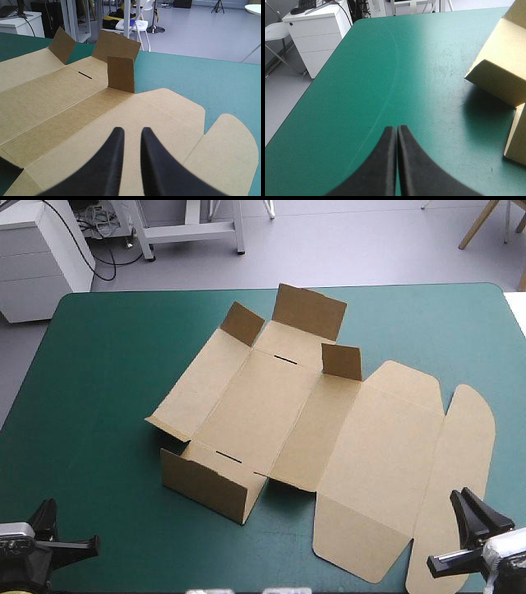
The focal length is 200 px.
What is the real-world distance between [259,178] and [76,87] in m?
0.439

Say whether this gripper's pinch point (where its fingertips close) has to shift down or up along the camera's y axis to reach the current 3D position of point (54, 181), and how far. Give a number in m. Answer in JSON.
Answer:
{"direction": "down", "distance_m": 0.110}

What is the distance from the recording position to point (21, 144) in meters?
0.366

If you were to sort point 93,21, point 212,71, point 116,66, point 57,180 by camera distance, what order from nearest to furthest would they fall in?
1. point 57,180
2. point 116,66
3. point 212,71
4. point 93,21

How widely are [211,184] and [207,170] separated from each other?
2.6cm

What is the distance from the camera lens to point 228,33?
3.563 meters

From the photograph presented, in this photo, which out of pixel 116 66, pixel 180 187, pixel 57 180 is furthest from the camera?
pixel 116 66

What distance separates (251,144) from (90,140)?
318 mm

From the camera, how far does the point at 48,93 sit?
0.506 metres

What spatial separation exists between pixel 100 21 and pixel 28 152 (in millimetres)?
2760

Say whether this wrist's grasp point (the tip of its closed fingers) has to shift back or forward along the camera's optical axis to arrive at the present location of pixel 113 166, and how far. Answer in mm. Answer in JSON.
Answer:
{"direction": "back", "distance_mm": 45}

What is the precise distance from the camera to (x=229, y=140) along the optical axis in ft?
1.344

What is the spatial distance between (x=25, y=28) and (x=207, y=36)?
270.6cm

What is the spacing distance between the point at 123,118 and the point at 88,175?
376mm

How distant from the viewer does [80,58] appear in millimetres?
700

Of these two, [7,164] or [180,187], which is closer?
[180,187]

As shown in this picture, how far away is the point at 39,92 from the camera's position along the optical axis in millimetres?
509

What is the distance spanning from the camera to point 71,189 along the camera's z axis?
61 millimetres

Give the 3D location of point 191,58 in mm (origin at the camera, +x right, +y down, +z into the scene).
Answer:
(229, -113, 752)

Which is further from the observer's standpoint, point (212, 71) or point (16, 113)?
point (212, 71)

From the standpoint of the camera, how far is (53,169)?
328mm

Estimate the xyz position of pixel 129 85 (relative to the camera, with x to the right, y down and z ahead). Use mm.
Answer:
(0, -8, 507)

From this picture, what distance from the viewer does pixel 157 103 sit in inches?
19.64

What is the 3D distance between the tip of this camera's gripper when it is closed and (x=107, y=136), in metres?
0.285

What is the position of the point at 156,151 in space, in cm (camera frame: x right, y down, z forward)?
(1.2, 2.8, 9.0)

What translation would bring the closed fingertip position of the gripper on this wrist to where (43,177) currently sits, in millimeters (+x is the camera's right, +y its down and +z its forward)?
(-135, 105, 193)

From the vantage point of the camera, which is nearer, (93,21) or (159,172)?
(159,172)
